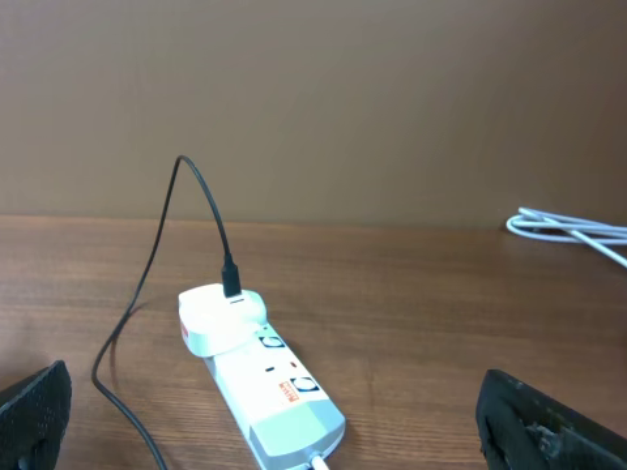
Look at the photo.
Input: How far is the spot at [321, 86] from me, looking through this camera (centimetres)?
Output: 55.8 centimetres.
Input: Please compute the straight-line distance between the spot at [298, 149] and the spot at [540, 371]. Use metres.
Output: 0.385 metres.
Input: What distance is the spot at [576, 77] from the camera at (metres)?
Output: 0.561 metres.
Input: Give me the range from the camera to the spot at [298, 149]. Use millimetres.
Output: 595 millimetres.
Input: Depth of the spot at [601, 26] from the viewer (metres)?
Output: 0.534 metres.
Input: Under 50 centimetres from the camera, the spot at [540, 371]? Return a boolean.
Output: True
